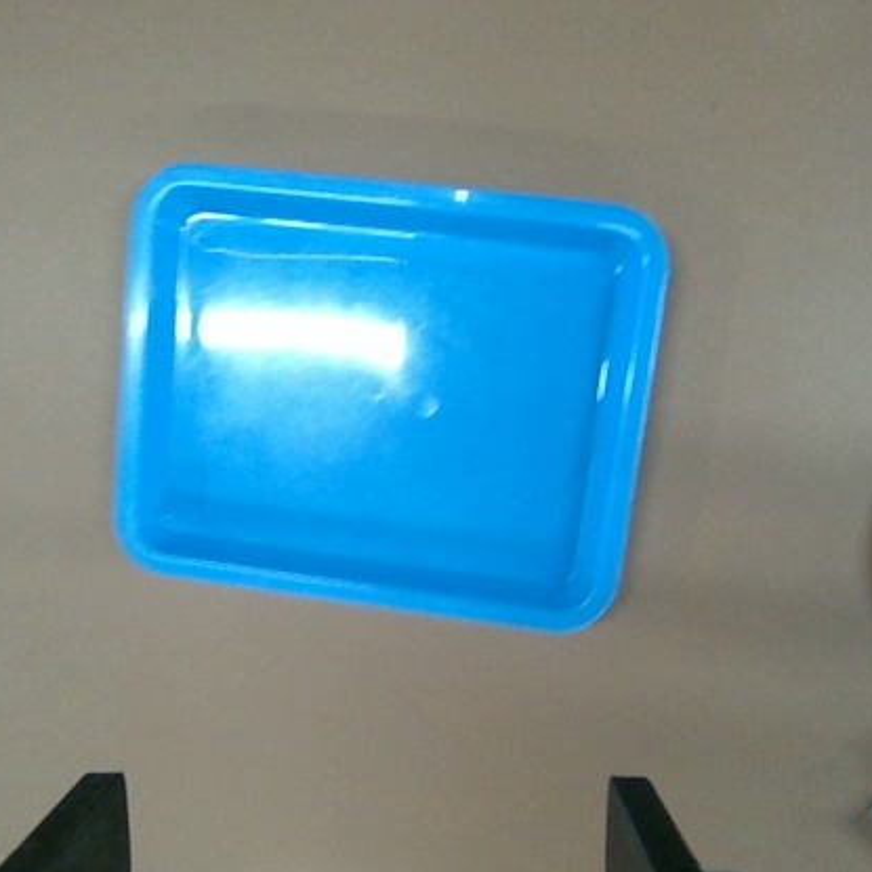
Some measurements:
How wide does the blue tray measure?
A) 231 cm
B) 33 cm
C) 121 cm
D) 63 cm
B) 33 cm
